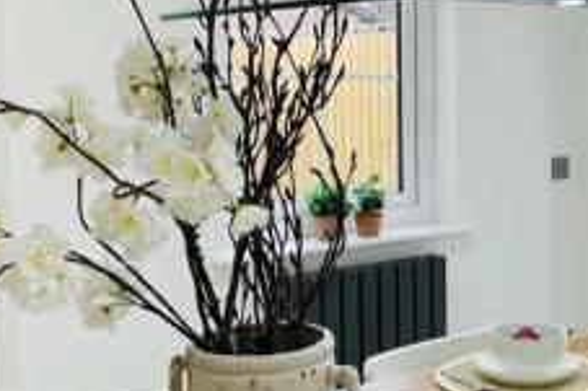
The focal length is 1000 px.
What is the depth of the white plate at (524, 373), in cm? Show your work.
Opposite edges: (474, 366), (579, 368)
Actual span ≈ 20.6 cm
Span in the image = √((579 − 474)² + (368 − 366)²) = 105 px
Distance = focal length × actual span / span in the image = 1000 × 20.6 / 105 = 196.2 cm
